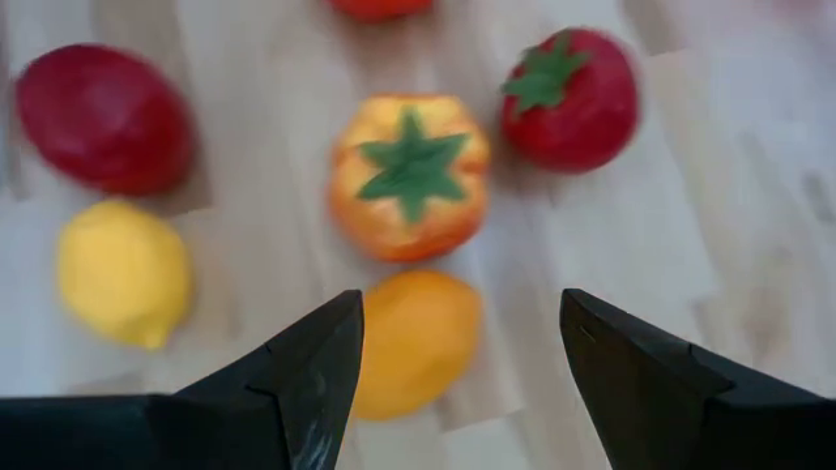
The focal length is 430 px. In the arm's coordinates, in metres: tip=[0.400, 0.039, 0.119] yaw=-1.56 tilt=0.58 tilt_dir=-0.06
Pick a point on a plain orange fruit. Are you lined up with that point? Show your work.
Plain orange fruit: at (417, 342)
Spot straight below the gripper: (441, 322)
Error right in the picture: about -0.010 m
Error up in the picture: about -0.009 m
Picture right, in the arm's axes = (cos(yaw), sin(yaw)) = (cos(-1.56), sin(-1.56)) = (0.011, -1.000)
Picture up, in the arm's axes = (-sin(yaw), cos(yaw)) = (1.000, 0.011)
Move = error right * picture right + error up * picture up = -0.010 * (0.011, -1.000) + (-0.009) * (1.000, 0.011) = (-0.009, 0.010) m
Goal = tip + move = (0.400, 0.039) + (-0.009, 0.010) = (0.391, 0.049) m
Distance to move = sqrt((-0.009)^2 + 0.010^2) = 0.013 m
Lined up (within 0.02 m)? 0.013 < 0.02, so yes
